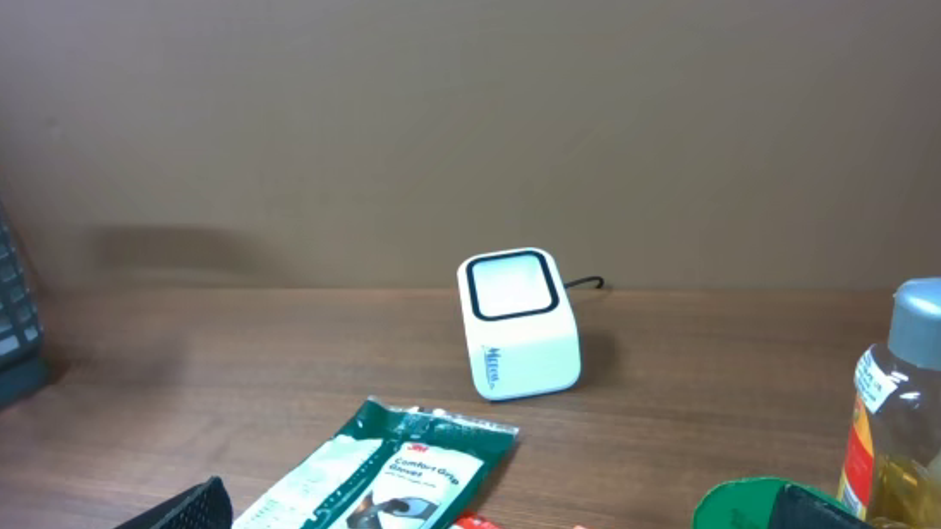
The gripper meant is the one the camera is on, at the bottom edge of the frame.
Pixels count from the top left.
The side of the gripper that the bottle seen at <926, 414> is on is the right.
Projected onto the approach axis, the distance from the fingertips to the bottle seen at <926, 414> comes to 106 millimetres.
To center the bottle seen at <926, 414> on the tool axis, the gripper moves 165 millimetres to the right and 55 millimetres down.
